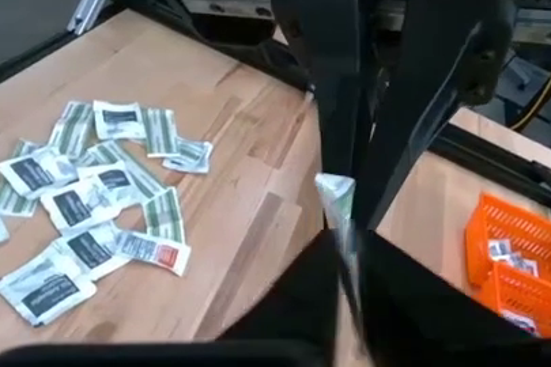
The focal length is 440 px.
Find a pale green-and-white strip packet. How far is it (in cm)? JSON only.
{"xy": [163, 219], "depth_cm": 42.8}
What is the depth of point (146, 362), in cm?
3.5
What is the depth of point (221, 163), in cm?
51.1
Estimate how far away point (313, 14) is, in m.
0.135
